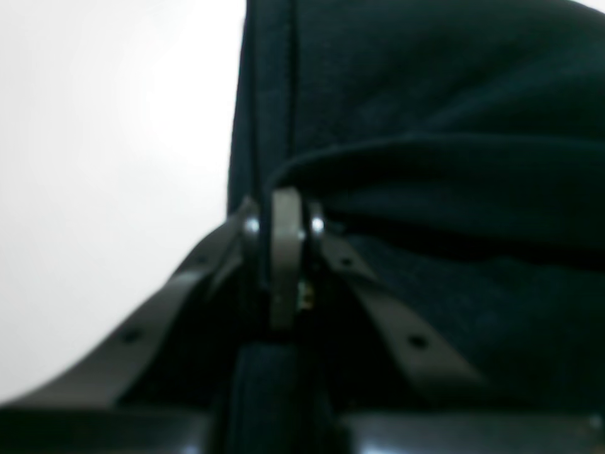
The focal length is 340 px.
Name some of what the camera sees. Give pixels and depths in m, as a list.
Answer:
- cloth (462, 95): 0.139 m

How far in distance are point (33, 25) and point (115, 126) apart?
0.184 feet

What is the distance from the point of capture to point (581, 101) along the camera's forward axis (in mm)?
136

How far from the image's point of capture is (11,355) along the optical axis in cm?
11.7

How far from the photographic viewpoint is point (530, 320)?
13.3 centimetres

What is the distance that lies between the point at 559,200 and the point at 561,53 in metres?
0.057

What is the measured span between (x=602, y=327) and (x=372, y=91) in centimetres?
12.4

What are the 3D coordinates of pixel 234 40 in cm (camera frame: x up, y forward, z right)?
(7.9, 14.4, -2.9)

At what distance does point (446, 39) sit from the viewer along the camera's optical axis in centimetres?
13.8

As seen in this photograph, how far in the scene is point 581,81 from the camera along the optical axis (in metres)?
0.135

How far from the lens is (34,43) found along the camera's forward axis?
0.430ft

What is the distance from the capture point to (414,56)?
0.450 ft

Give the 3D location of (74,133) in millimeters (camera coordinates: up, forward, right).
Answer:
(37, 129, -91)

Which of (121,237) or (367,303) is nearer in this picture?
(367,303)

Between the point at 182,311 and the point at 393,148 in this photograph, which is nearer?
the point at 182,311

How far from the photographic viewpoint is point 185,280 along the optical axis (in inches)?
2.96
